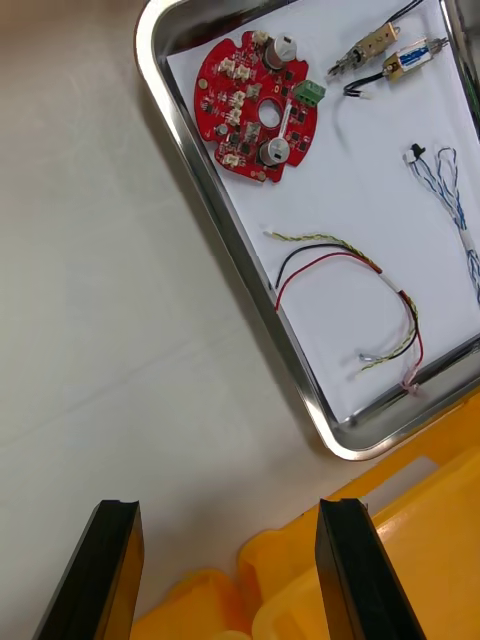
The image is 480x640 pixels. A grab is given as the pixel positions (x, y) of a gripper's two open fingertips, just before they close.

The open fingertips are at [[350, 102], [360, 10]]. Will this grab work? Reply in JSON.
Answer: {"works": false, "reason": "slips"}

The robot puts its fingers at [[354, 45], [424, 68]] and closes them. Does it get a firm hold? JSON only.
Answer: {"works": false, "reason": "too_narrow"}

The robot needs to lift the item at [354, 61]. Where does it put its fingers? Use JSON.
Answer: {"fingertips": [[389, 96], [390, 16]]}

